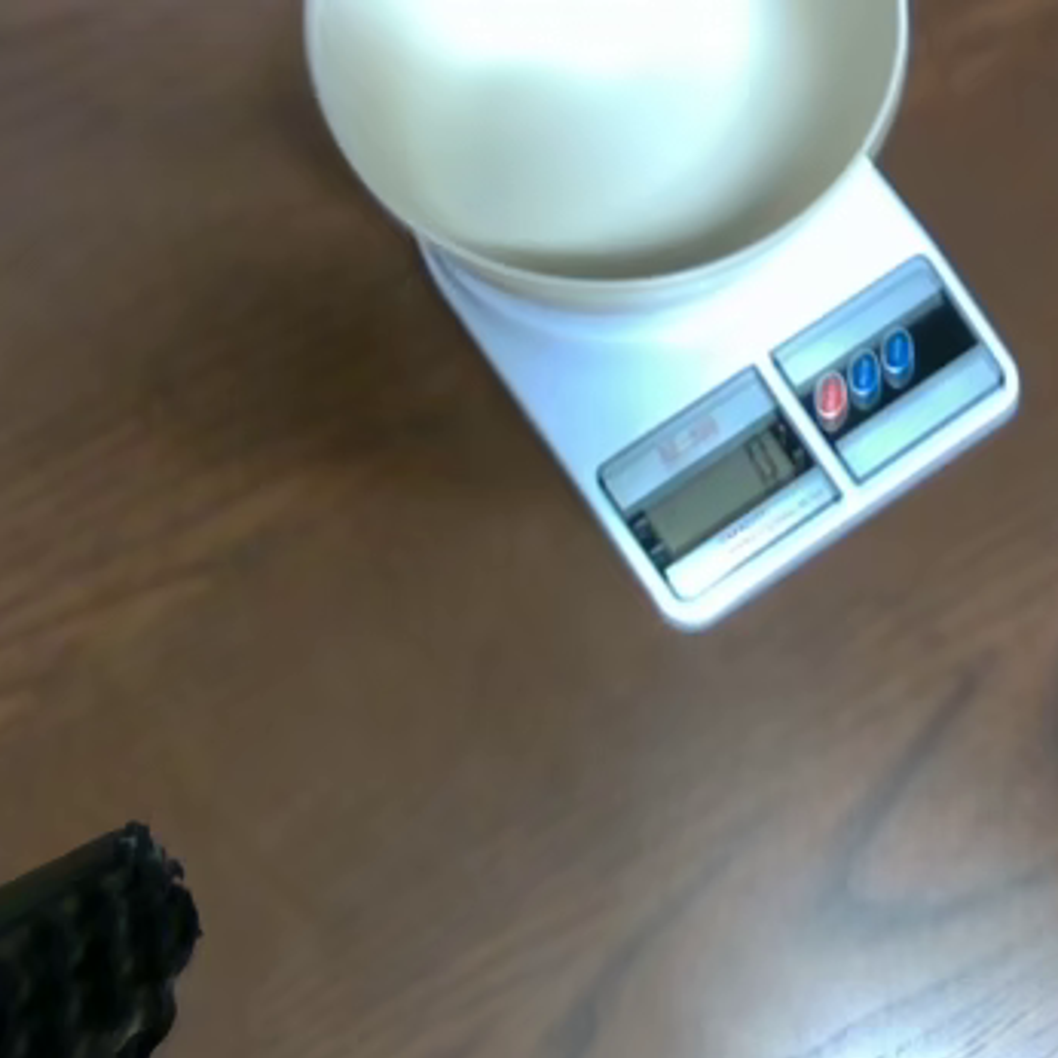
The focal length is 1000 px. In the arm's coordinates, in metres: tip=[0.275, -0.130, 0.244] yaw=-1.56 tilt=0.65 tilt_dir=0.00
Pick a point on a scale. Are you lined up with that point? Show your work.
Scale: at (750, 411)
Where the gripper would land if it went straight down: (650, 792)
Offset right in the picture ≈ 0.032 m
Offset up in the picture ≈ 0.129 m
Picture right, in the arm's axes = (cos(yaw), sin(yaw)) = (cos(-1.56), sin(-1.56)) = (0.011, -1.000)
Picture up, in the arm's axes = (-sin(yaw), cos(yaw)) = (1.000, 0.011)
Move = offset right × picture right + offset up × picture up = 0.032 × (0.011, -1.000) + 0.129 × (1.000, 0.011) = (0.129, -0.031) m
New position = tip + move = (0.275, -0.130) + (0.129, -0.031) = (0.404, -0.161) m
Distance to move = √(0.129² + (-0.031)²) = 0.133 m
Lined up (within 0.02 m)? 0.133 ≥ 0.02, so no
